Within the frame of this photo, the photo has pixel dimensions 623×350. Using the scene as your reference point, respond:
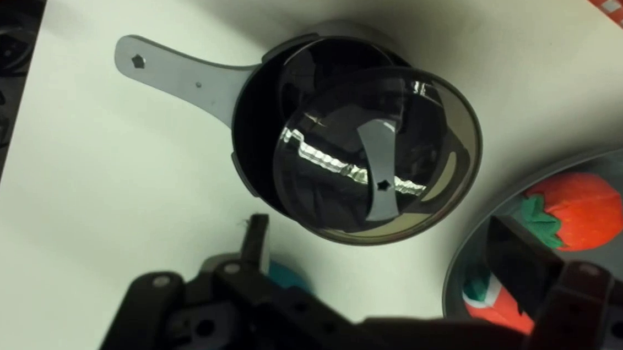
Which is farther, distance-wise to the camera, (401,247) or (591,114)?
(401,247)

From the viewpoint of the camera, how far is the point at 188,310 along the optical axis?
108mm

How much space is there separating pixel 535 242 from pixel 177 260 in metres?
0.322

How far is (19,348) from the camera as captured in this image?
468mm

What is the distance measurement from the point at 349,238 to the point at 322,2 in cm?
15.0

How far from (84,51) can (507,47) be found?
0.292 metres

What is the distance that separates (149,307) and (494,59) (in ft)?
0.839

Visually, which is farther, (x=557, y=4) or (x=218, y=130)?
(x=218, y=130)

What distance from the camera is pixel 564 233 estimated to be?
265 mm

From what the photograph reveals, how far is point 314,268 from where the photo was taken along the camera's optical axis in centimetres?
36.9

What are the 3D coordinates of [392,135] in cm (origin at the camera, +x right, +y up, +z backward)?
(4.0, 2.0, -20.2)

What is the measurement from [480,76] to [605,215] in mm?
118

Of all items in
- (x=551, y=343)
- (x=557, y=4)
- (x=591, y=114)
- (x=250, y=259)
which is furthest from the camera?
(x=591, y=114)

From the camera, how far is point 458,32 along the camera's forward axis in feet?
0.855

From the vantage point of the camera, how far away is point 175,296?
10.2 cm

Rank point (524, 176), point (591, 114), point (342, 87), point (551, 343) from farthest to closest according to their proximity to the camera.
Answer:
point (524, 176)
point (591, 114)
point (342, 87)
point (551, 343)

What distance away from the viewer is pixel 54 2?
0.907ft

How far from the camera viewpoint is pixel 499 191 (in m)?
0.314

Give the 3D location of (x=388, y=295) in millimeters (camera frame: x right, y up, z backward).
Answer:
(71, -112, -376)

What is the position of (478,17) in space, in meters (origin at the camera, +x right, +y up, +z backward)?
(0.104, 0.098, -0.256)

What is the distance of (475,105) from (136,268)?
0.333m

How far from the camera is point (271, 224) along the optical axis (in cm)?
34.9
